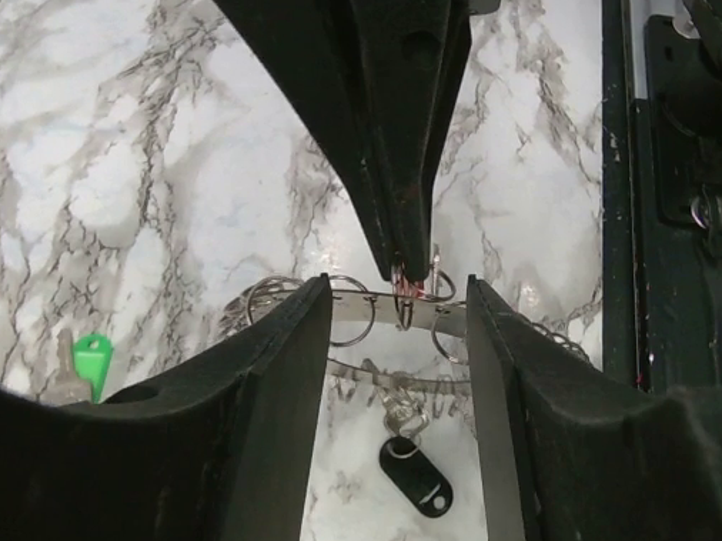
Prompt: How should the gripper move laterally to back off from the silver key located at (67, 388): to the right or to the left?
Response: Right.

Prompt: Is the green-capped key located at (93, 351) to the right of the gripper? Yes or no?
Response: No.

